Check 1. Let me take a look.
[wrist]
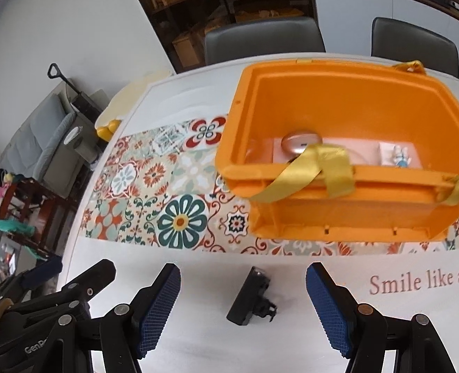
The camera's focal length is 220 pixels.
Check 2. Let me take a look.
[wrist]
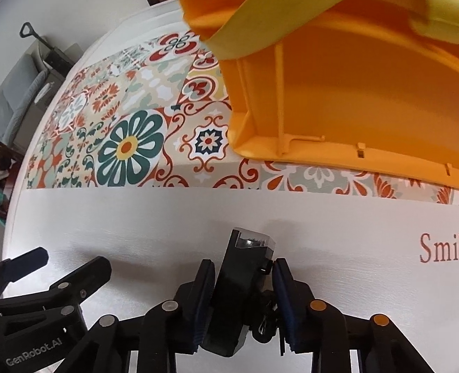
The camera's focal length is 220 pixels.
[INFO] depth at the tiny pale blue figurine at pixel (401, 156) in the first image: 22.0 centimetres
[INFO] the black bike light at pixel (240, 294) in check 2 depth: 9.4 centimetres
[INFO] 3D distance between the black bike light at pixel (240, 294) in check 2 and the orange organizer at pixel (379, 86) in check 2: 12.8 centimetres
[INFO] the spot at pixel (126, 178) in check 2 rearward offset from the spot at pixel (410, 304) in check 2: 9.2 centimetres
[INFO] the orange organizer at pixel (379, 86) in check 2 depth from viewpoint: 8.1 centimetres
